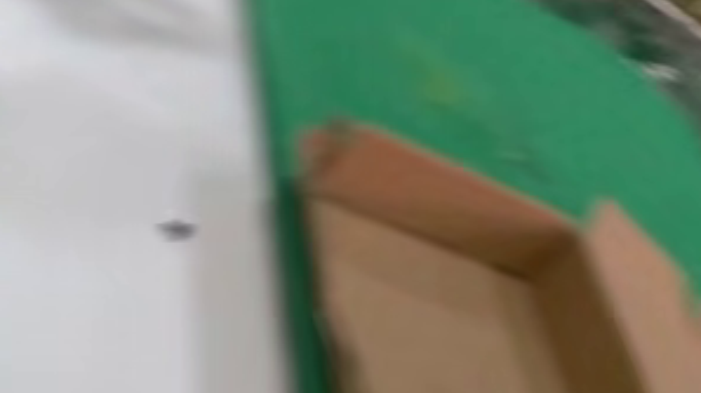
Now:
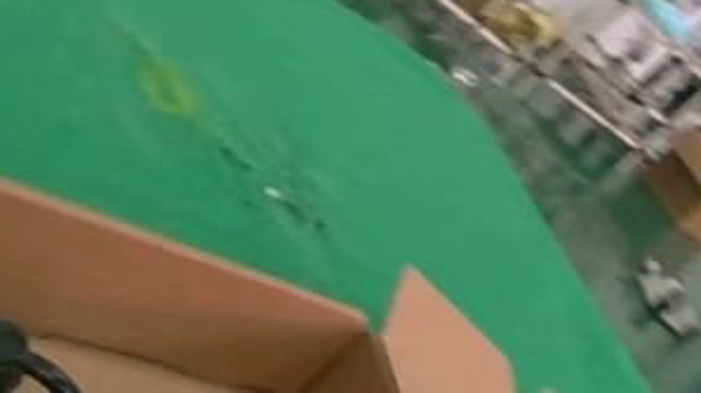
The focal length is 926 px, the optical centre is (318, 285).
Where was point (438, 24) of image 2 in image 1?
[654, 26]
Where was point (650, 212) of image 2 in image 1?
out of view
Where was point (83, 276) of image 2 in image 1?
[413, 187]
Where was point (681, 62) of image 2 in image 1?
out of view
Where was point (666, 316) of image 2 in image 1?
out of view
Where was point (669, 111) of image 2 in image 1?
out of view
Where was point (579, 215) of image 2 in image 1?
out of view
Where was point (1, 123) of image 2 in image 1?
[348, 108]
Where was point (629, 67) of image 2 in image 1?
out of view
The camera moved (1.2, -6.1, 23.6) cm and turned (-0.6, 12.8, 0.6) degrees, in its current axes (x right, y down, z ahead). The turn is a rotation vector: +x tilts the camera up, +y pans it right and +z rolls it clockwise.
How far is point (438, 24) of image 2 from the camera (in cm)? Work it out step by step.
Same point in image 1: (654, 26)
Lens distortion: small
Without the rotation = (654, 26) rotated by (0.6, -12.8, -0.6) degrees = (432, 27)
Shift in x = 432 - 438 = -6 px, too small to triangulate
Depth by eye ~ 460.1 cm
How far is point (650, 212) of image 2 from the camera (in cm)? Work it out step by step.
Same point in image 1: out of view, so can't triangulate
Depth by eye ~ 485.3 cm
